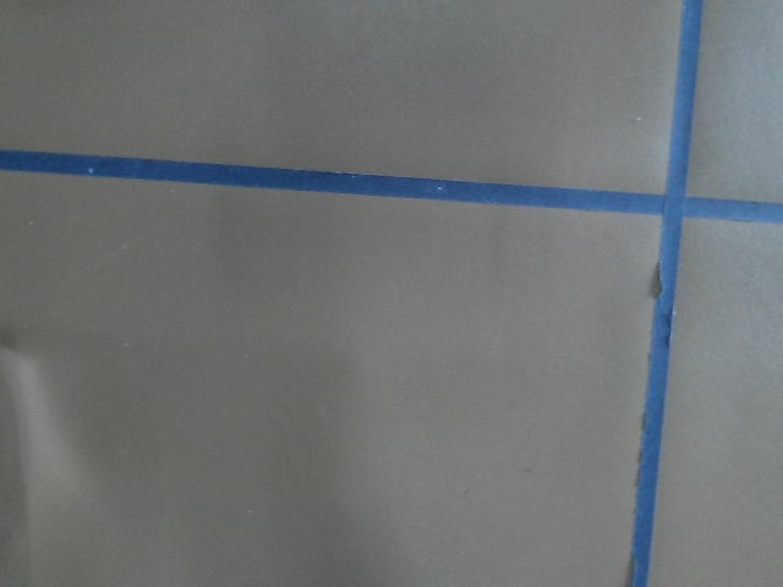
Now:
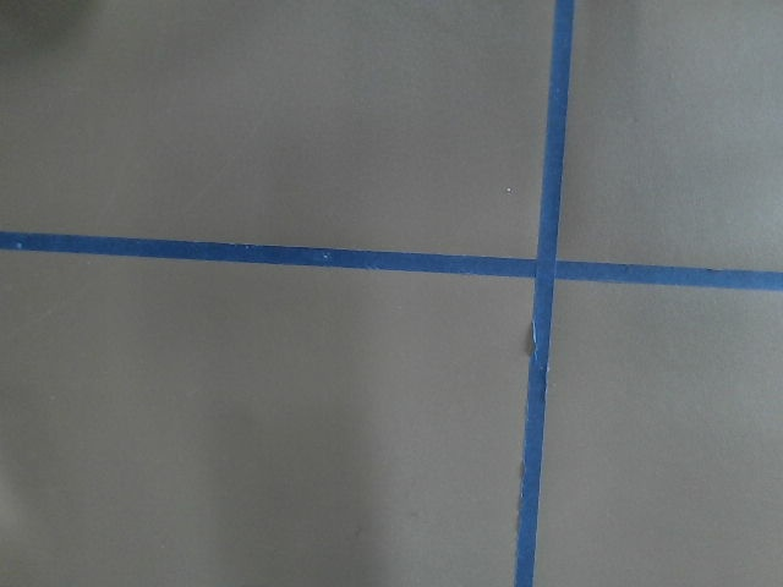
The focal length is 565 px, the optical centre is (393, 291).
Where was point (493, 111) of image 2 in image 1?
[623, 34]
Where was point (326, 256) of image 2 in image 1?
[440, 188]
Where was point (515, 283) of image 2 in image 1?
[642, 220]
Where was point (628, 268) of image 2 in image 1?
[758, 206]
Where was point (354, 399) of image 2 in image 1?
[466, 345]
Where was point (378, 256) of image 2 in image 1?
[496, 189]
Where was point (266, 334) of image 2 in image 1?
[371, 273]
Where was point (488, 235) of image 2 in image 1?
[615, 168]
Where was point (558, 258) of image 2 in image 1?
[687, 194]
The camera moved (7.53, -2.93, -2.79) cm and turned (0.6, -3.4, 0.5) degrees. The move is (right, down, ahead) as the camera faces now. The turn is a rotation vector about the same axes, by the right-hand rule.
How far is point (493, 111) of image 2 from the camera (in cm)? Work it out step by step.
Match in image 1: (623, 34)
Lens distortion: small
With the camera's turn undone = (623, 34) rotated by (-0.6, 3.4, -0.5) degrees = (660, 32)
Shift in x = 660 - 493 = 167 px
Pixels from centre = 660 - 393 = 267 px
Depth = (focal length * move right - pixels from centre * move ahead) / shift = (565 * 7.53 - 267 * (-2.79)) / 167 = (4254.45 - (-744.93)) / 167 = 4999.38 / 167 = 29.9 cm
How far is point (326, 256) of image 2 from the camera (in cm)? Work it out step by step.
Match in image 1: (440, 188)
Lens distortion: small
With the camera's turn undone = (440, 188) rotated by (-0.6, 3.4, -0.5) degrees = (473, 193)
Shift in x = 473 - 326 = 147 px
Pixels from centre = 473 - 393 = 80 px
Depth = (focal length * move right - pixels from centre * move ahead) / shift = (565 * 7.53 - 80 * (-2.79)) / 147 = (4254.45 - (-223.2)) / 147 = 4477.65 / 147 = 30.5 cm
